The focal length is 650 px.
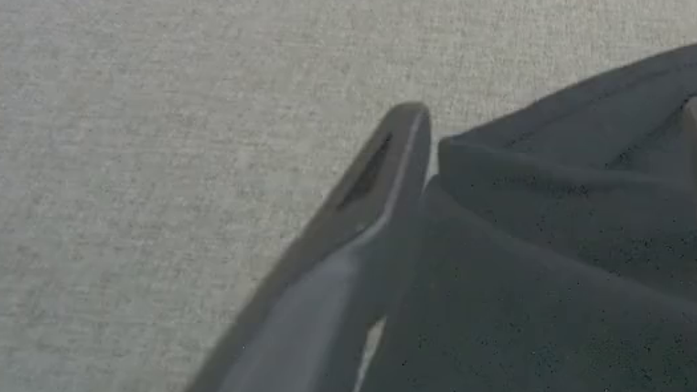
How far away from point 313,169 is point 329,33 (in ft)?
0.190

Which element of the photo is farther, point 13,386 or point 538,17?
point 538,17

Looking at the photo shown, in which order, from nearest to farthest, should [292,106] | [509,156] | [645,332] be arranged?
[645,332] < [509,156] < [292,106]

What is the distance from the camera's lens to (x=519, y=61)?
0.662ft

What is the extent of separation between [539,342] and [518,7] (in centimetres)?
12.3

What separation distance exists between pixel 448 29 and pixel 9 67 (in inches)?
5.57

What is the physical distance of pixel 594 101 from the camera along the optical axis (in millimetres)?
182

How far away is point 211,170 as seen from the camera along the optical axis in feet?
0.647

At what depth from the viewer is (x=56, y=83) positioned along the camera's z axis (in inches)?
9.06

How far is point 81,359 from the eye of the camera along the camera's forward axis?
17.2 centimetres

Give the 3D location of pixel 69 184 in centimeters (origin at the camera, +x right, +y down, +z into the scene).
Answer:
(-7.3, -0.5, 20.3)

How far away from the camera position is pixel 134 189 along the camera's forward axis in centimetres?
19.8

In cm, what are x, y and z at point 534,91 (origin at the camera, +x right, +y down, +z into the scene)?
(5.6, -3.1, 19.4)

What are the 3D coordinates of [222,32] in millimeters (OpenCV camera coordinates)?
(-42, -56, 233)

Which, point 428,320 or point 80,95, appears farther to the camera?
point 80,95

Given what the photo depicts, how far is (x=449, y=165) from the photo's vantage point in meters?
0.177

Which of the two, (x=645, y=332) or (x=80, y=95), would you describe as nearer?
(x=645, y=332)

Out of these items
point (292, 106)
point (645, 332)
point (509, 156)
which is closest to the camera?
point (645, 332)

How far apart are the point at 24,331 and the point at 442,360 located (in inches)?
3.81

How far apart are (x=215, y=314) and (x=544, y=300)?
0.077 metres

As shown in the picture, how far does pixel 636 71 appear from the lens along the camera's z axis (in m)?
0.184

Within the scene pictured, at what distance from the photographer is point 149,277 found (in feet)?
0.592

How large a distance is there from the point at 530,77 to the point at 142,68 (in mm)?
124
